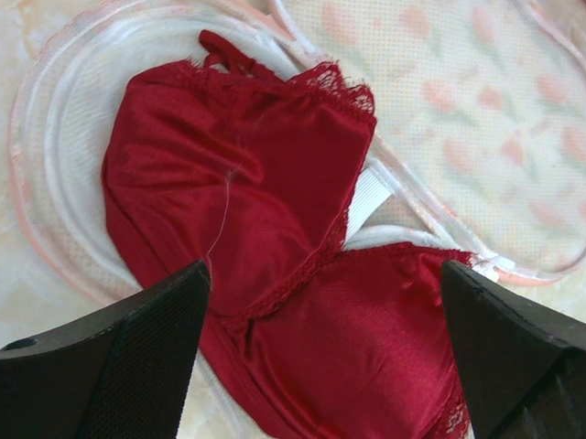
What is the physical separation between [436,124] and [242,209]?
0.153m

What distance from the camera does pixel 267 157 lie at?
220 mm

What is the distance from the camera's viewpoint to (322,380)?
0.204m

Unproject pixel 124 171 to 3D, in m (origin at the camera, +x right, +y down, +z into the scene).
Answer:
(-0.079, -0.023, 0.194)

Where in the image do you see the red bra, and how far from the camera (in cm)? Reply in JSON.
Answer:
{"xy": [243, 184], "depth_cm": 21.9}

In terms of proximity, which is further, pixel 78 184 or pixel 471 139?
pixel 471 139

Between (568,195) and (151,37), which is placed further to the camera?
(568,195)

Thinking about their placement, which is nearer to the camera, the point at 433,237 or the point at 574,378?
the point at 574,378

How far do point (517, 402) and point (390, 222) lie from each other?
0.162 meters

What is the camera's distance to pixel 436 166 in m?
0.268

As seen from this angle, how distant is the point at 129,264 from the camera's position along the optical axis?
0.199 metres

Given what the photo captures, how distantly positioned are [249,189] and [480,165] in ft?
0.561

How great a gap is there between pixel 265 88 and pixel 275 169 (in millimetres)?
43

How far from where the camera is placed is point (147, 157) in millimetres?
198

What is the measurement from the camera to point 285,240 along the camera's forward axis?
0.210 m

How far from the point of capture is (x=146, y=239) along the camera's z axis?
195 millimetres

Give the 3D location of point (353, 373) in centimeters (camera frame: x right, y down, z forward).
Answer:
(3.2, 8.1, 20.4)

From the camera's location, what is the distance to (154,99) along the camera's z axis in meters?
0.196
